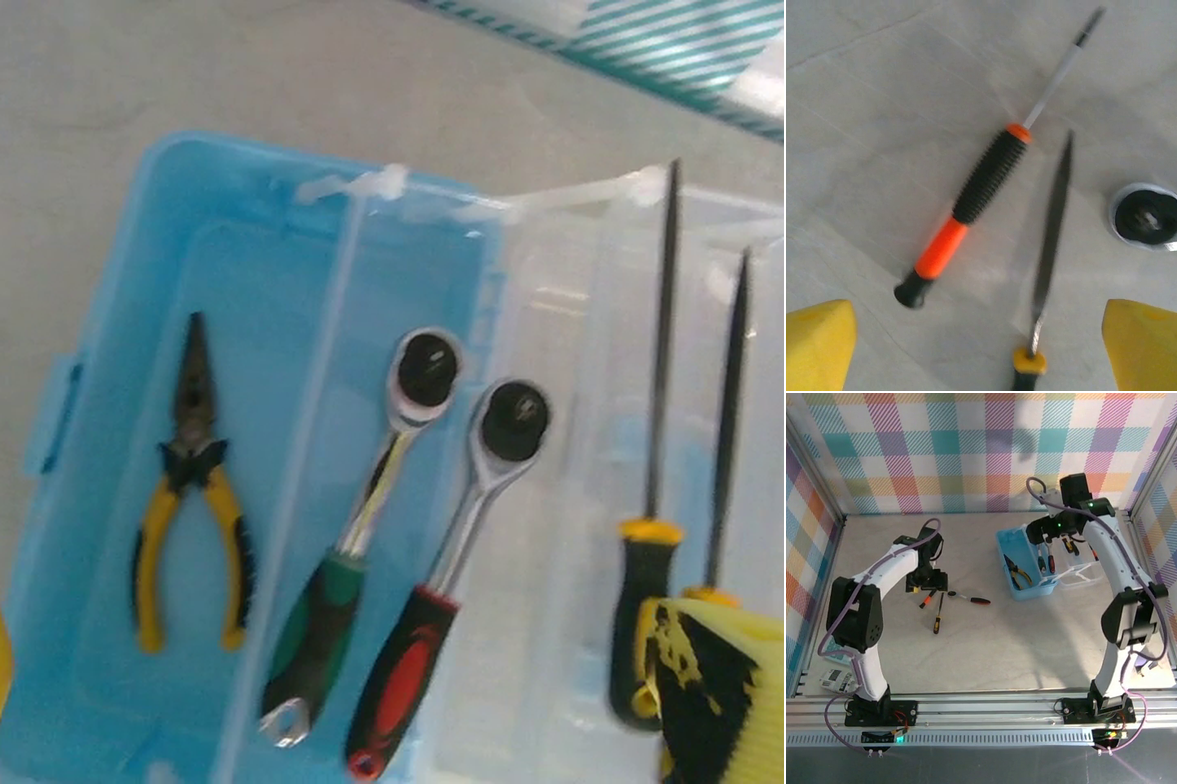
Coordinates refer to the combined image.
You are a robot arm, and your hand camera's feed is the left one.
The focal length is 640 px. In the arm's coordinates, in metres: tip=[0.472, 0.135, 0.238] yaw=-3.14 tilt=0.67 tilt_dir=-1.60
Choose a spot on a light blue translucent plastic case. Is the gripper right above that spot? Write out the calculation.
Light blue translucent plastic case: at (278, 311)
Where the gripper would land: (318, 576)
Offset right in the image ≈ -0.019 m
Offset up in the image ≈ 0.126 m
Image right, in the arm's axes = (cos(yaw), sin(yaw)) = (cos(-3.14), sin(-3.14)) = (-1.000, -0.002)
Image up, in the arm's axes = (-sin(yaw), cos(yaw)) = (0.002, -1.000)
Move = offset right × image right + offset up × image up = -0.019 × (-1.000, -0.002) + 0.126 × (0.002, -1.000) = (0.019, -0.126) m
Target = tip + move = (0.472, 0.135) + (0.019, -0.126) = (0.491, 0.009) m
Length of the move = √(0.019² + (-0.126)²) = 0.127 m
Lined up (within 0.02 m)? 0.127 ≥ 0.02, so no
